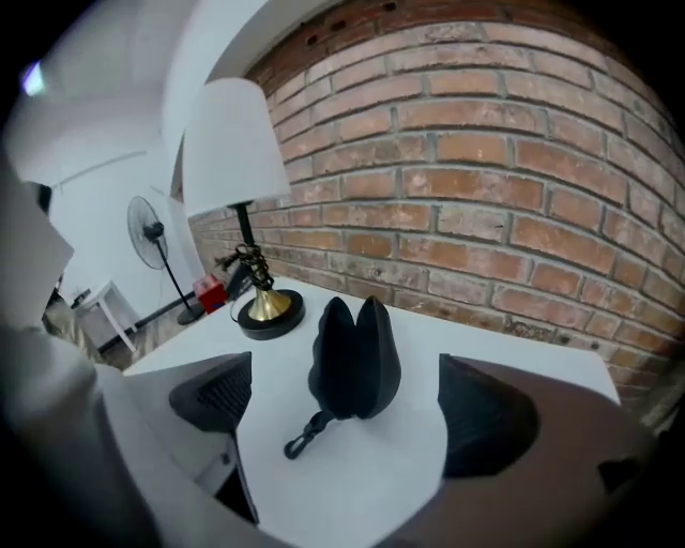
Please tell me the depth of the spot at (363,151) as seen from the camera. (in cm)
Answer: 25.2cm from the camera.
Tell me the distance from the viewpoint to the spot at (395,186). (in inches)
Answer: Estimated at 9.9in.
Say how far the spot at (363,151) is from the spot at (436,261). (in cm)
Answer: Approximately 23.9cm.
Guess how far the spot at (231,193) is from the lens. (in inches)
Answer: Around 5.5in.
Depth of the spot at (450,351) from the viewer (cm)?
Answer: 19.0cm, roughly.
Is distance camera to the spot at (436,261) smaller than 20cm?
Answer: No
